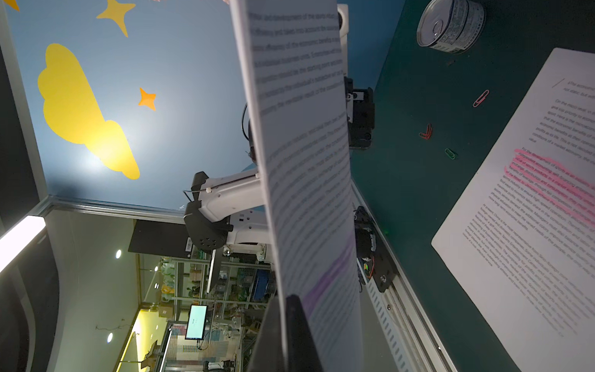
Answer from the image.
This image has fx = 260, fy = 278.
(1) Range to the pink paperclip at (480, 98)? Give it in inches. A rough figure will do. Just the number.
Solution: 16
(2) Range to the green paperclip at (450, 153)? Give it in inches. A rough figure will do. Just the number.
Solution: 18
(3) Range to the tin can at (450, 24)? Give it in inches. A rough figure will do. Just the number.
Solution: 16
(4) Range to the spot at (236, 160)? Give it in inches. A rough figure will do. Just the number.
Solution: 33
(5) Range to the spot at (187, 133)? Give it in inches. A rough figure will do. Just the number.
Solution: 30
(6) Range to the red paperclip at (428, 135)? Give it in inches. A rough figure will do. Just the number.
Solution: 20
